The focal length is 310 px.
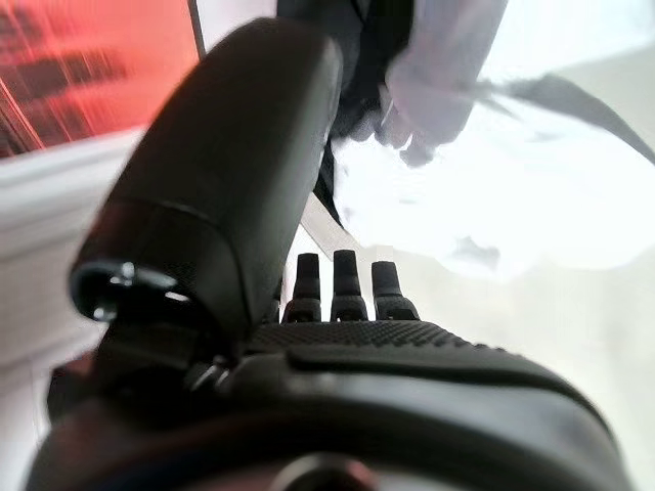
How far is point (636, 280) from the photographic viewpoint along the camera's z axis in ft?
0.736

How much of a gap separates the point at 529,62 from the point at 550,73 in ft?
0.052

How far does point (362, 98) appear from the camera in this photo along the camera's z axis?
31.8cm

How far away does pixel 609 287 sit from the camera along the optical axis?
0.240 metres

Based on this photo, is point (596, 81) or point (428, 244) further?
point (428, 244)

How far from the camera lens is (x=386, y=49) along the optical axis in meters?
0.285

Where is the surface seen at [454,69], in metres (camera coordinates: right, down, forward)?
(0.117, -0.134, 0.241)

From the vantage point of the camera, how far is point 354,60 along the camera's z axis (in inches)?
11.98

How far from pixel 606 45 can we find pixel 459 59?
0.286ft

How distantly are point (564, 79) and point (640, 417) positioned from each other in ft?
0.899

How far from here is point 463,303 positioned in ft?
1.206

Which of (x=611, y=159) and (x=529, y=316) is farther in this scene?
(x=529, y=316)

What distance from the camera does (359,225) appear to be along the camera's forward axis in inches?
15.55

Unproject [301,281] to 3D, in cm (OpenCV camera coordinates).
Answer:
(-0.1, 1.7, 13.5)

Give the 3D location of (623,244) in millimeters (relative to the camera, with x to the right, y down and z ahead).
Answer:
(234, 2, 225)

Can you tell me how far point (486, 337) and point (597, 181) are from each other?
0.652 ft

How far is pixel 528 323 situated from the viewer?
30.8cm

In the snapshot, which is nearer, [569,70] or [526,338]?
[569,70]

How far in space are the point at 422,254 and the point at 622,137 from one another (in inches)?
8.42

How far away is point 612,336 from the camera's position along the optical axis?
247mm
